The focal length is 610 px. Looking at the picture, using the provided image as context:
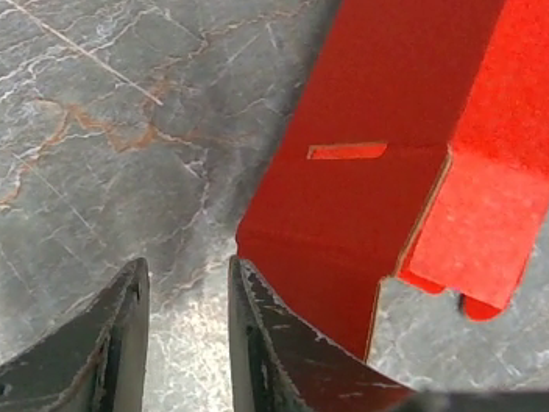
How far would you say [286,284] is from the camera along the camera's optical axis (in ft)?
0.54

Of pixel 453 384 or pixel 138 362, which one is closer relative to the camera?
pixel 138 362

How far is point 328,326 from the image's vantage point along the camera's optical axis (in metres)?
0.15

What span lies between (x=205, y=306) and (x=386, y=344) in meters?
0.07

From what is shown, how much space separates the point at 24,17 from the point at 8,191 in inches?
2.20

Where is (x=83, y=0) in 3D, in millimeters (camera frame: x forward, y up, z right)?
(194, 68, -63)

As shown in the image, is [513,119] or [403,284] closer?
[513,119]

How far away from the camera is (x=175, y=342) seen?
20.1 centimetres

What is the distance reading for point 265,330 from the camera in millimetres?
100

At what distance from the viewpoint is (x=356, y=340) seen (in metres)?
0.14

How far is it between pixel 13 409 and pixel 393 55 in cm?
13.3

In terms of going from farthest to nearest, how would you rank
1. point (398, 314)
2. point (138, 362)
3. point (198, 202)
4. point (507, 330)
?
point (507, 330) → point (398, 314) → point (198, 202) → point (138, 362)

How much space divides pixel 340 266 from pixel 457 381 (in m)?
0.13

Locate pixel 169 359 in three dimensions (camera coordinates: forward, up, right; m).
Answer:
(0.200, -0.051, -0.035)

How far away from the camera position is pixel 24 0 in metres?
0.19

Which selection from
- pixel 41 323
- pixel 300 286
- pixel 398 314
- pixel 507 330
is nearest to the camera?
pixel 300 286

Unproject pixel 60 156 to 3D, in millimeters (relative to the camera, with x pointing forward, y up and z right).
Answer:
(189, 16, -69)

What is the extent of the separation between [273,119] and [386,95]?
0.07m

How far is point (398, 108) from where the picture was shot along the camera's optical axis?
0.15m

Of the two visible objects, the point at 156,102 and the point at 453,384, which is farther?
the point at 453,384

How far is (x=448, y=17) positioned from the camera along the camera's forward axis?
154 millimetres

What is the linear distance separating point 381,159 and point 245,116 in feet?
0.26

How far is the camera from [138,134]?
0.655 ft
